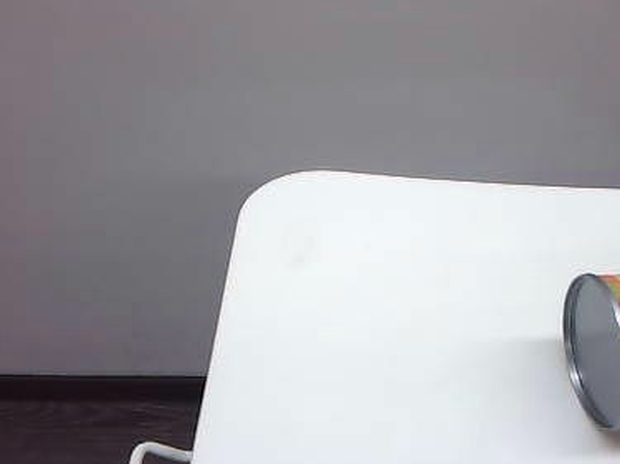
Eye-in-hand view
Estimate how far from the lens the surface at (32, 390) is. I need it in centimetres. Roughly 124.3 centimeters.
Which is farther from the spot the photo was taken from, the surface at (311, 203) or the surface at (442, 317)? The surface at (311, 203) is deeper.
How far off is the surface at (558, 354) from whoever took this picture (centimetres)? The camera is 36.6 centimeters from the surface at (558, 354).
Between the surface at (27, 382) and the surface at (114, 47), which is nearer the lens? That's the surface at (114, 47).
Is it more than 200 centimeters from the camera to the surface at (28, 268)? No
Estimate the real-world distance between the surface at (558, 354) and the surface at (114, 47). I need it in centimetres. Roughly 62.8 centimeters.
